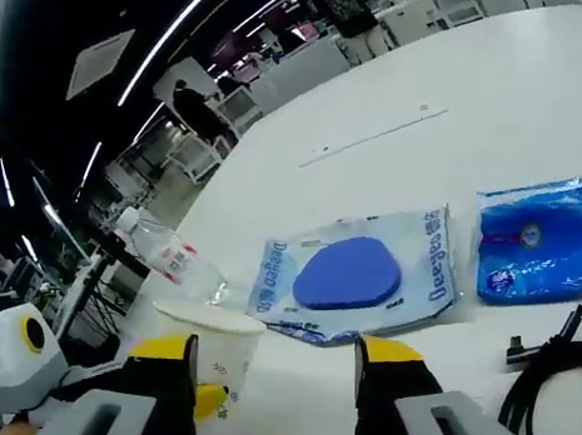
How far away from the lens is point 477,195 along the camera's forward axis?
0.205 meters

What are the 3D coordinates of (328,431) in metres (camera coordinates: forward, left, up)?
(0.142, -0.030, -0.154)

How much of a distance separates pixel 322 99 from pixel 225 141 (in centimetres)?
251.2

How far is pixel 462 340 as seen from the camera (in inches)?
5.38

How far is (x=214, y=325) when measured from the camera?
0.123m

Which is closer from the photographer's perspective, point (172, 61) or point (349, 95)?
point (349, 95)

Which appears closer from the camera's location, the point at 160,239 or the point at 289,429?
the point at 289,429

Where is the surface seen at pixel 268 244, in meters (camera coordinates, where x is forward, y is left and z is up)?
(0.311, 0.027, -0.032)

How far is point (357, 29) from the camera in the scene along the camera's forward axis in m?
1.981

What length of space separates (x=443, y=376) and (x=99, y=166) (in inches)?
227.44

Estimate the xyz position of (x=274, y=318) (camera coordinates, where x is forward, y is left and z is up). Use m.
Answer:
(0.247, 0.015, -0.100)

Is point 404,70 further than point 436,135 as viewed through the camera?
Yes

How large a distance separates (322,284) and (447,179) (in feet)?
0.565

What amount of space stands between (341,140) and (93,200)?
18.117 ft

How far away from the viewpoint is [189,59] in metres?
4.526

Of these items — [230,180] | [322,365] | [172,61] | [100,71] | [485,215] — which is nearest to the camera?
[485,215]

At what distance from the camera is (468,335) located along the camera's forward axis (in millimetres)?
136

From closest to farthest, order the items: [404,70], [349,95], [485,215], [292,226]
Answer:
[485,215] < [292,226] < [404,70] < [349,95]

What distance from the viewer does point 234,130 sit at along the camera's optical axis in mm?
2943

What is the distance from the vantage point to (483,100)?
279 millimetres

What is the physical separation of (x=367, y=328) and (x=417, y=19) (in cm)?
311.9

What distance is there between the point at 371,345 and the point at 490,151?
261mm

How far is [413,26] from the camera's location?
6.697ft
